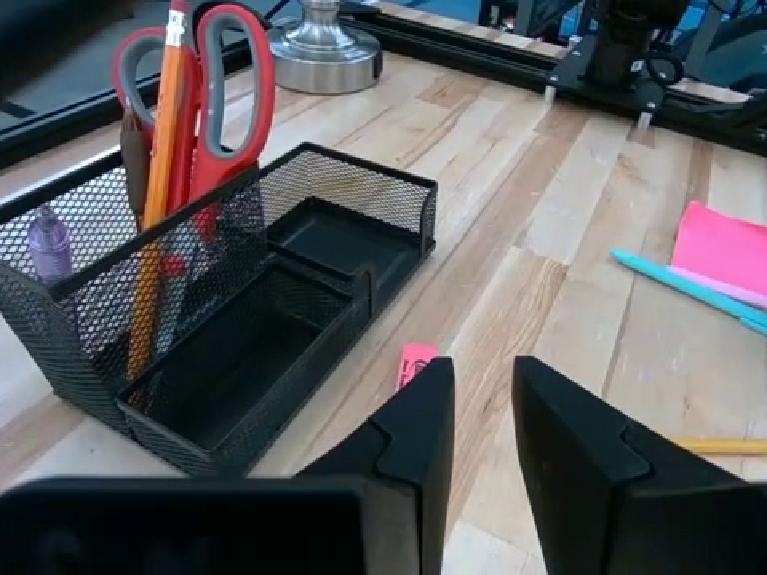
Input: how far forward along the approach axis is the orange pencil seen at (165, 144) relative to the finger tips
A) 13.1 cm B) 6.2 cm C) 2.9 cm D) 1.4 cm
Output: A
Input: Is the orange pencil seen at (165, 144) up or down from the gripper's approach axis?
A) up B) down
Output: A
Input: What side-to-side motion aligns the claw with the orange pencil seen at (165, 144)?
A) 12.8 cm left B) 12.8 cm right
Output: A
